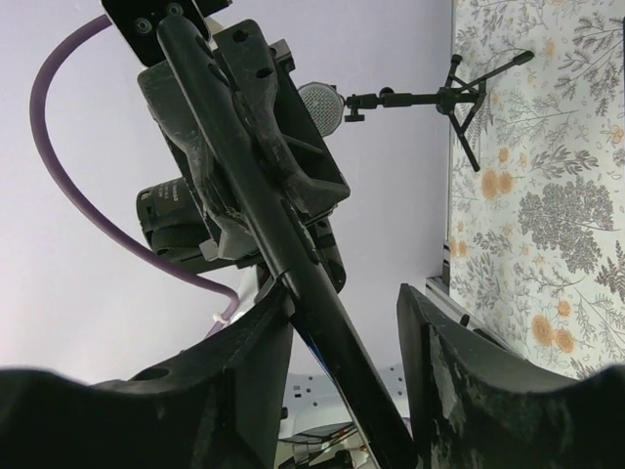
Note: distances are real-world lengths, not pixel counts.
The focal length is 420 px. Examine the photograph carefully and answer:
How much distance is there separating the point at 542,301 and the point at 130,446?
1.841 feet

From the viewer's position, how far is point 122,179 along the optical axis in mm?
743

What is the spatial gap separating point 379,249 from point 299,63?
1.240 feet

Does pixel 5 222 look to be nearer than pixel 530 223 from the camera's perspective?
No

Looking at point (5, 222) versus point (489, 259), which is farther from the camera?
point (5, 222)

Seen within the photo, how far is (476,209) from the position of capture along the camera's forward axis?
653mm

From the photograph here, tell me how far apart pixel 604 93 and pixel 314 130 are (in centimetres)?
34.6

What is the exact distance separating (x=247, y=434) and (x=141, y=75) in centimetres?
18.8

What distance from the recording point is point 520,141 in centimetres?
52.6

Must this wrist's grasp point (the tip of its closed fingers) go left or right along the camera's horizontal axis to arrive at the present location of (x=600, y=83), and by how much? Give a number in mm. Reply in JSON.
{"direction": "right", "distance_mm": 273}

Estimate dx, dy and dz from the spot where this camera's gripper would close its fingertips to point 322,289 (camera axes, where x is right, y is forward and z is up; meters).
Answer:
(-0.009, -0.032, 0.005)

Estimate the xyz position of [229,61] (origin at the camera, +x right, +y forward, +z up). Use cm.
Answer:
(-3.8, 20.2, 8.1)

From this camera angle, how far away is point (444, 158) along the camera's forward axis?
2.682 ft

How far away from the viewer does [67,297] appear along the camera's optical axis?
77.7cm

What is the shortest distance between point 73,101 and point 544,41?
68.9cm

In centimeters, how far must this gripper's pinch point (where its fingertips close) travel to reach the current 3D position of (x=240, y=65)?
11.9

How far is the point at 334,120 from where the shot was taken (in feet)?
1.25

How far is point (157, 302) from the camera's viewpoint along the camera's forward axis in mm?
804

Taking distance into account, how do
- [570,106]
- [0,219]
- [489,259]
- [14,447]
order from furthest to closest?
[0,219] → [489,259] → [570,106] → [14,447]

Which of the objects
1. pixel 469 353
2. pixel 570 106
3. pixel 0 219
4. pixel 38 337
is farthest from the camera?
pixel 38 337

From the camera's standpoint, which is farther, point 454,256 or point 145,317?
point 145,317

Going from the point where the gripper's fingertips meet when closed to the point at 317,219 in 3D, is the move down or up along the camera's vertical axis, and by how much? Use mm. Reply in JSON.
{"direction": "up", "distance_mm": 27}

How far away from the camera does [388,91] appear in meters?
0.59

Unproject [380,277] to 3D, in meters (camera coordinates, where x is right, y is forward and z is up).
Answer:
(0.141, 0.860, -0.087)

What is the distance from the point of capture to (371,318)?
88.1 cm

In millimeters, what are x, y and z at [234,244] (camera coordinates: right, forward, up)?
(-33, 184, -4)

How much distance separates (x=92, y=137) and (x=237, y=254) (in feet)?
2.09
